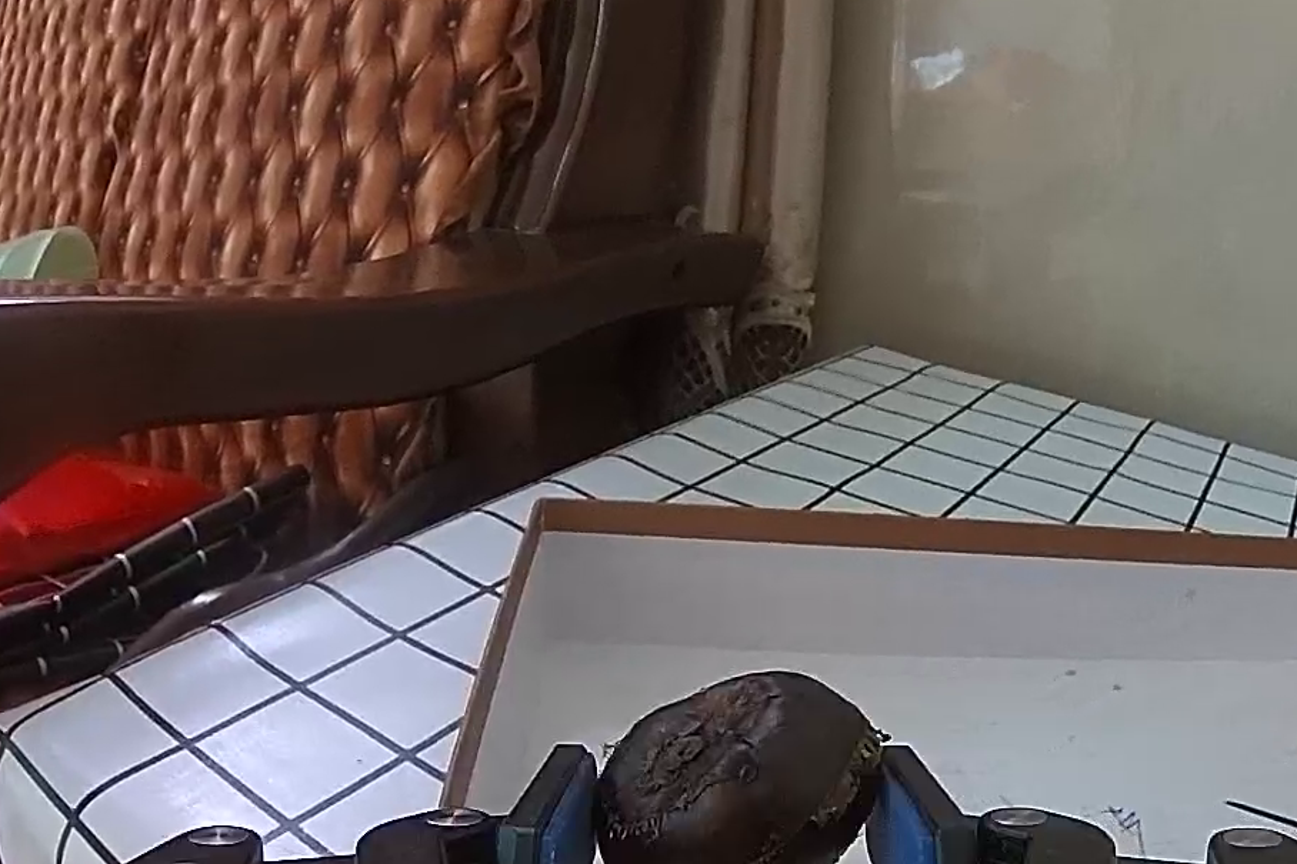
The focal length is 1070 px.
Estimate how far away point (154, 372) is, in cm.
32.5
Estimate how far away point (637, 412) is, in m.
0.64
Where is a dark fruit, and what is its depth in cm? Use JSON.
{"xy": [737, 800], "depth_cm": 12.3}
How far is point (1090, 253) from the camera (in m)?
0.62
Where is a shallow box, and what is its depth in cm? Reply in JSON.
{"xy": [1023, 579], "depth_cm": 31.6}
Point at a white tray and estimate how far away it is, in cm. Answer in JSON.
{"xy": [1023, 714], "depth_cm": 29.7}
